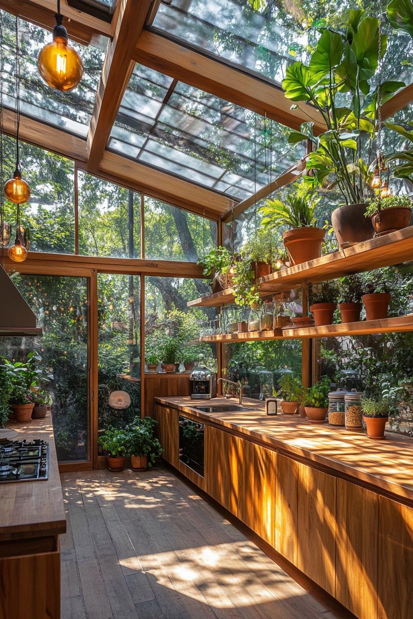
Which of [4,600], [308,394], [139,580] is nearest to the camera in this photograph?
[4,600]

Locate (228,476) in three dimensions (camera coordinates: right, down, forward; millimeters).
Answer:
(173, 1294, 3723)

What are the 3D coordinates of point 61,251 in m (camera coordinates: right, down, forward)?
(-1.70, -0.68, 5.64)

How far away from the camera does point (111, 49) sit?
3627 millimetres

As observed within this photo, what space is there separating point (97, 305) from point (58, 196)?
4.45ft

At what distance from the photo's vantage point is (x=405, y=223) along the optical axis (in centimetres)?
240

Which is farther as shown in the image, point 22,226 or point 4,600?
point 22,226

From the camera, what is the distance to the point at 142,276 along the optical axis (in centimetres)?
596

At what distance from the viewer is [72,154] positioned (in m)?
5.67

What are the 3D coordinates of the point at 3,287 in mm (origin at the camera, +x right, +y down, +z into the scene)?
(-1134, -125, 2691)

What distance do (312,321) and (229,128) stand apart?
6.85ft

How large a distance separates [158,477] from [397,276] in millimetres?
3482

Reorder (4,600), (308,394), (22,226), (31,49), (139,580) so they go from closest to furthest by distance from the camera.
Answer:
(4,600)
(139,580)
(308,394)
(31,49)
(22,226)

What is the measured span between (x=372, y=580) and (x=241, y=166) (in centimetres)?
394

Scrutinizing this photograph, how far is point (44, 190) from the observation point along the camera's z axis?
561cm

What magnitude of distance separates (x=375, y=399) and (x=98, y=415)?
3.67 meters

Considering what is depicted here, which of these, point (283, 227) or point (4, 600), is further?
point (283, 227)

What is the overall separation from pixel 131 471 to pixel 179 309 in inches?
78.9

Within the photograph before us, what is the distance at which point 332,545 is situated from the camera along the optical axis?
234cm

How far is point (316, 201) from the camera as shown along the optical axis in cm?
344

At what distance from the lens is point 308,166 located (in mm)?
3121

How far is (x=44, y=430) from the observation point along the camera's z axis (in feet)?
12.8

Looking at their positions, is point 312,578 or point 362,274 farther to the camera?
point 362,274
